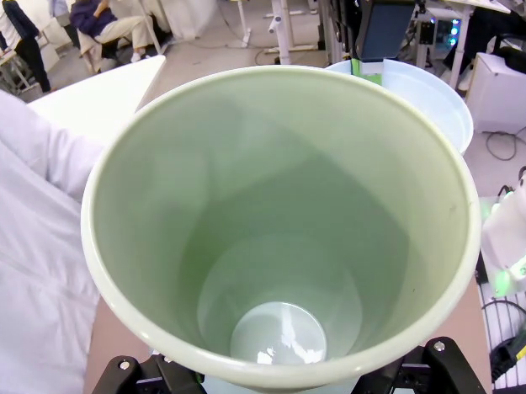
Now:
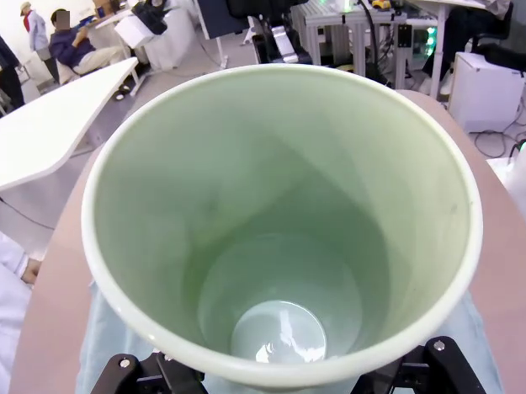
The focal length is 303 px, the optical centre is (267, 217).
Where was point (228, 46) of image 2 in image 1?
[251, 18]
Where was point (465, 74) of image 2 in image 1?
[484, 76]
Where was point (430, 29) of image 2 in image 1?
[455, 21]
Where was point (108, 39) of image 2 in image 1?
[130, 9]
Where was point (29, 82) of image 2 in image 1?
[47, 46]
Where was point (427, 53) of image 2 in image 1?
[451, 43]
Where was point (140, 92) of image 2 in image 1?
hidden
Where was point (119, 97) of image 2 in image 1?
hidden
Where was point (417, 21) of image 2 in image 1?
[441, 12]
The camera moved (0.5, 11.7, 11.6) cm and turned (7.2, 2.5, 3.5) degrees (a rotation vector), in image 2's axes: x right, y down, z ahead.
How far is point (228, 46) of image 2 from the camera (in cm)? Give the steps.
Same point in image 1: (251, 18)
Lens distortion: too large to triangulate
Depth by eye ≈ 361.2 cm
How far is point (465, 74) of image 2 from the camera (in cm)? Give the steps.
Same point in image 1: (484, 76)
Lens distortion: too large to triangulate
Depth by eye ≈ 146.5 cm
